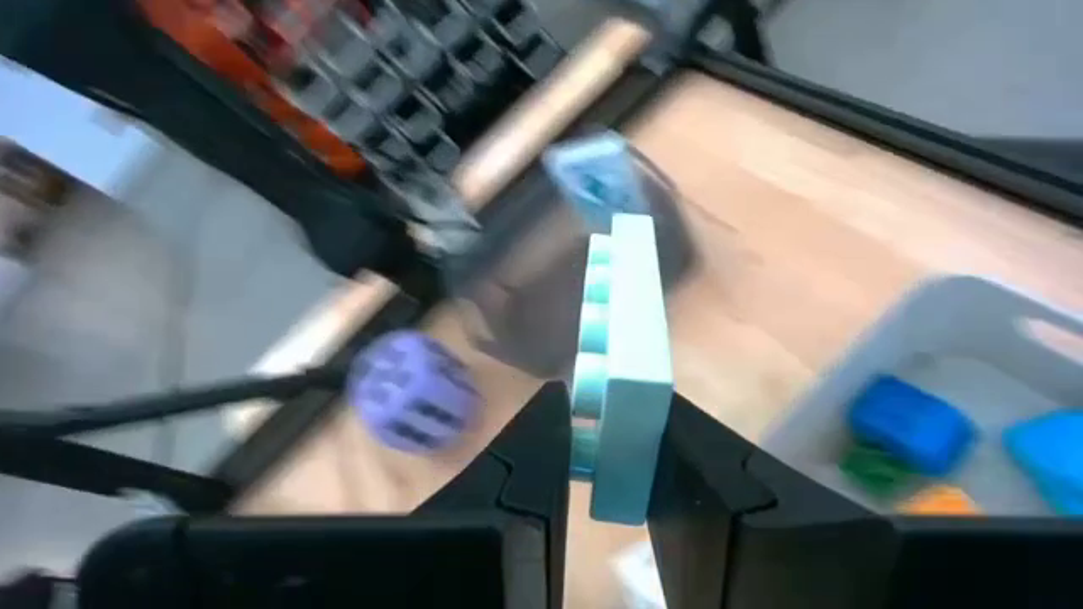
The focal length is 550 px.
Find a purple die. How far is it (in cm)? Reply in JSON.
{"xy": [412, 391], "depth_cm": 45.0}
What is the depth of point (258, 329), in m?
2.613
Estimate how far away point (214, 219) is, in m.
3.789
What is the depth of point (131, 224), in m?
4.915
